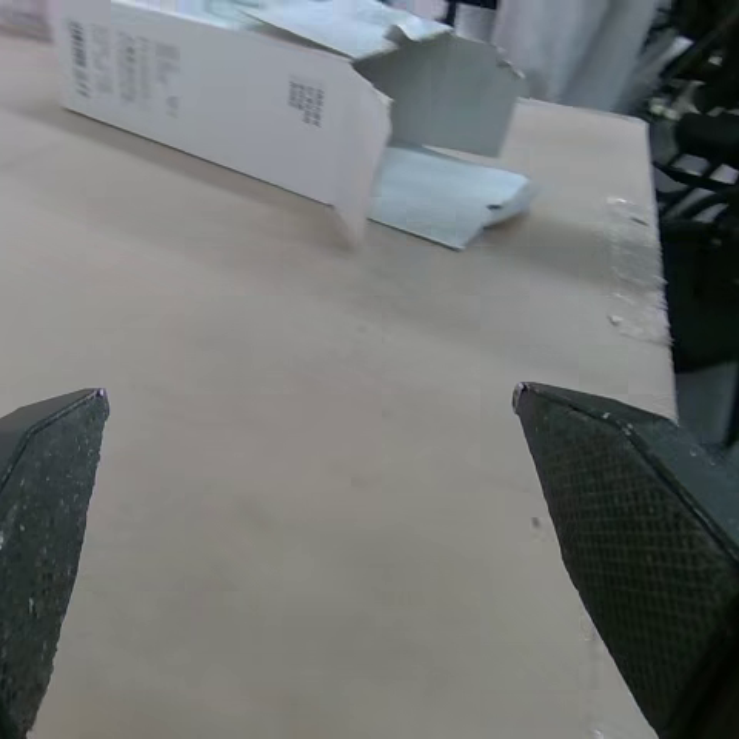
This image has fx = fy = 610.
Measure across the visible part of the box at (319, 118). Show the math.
Physical size ~ 32.0 cm
Opposite edges: (72, 110), (506, 125)
Size in pixels = sqrt((506 - 72)**2 + (125 - 110)**2) = 434 px
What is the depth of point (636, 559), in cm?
6.9
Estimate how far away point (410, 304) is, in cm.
29.2
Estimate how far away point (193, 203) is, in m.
0.350
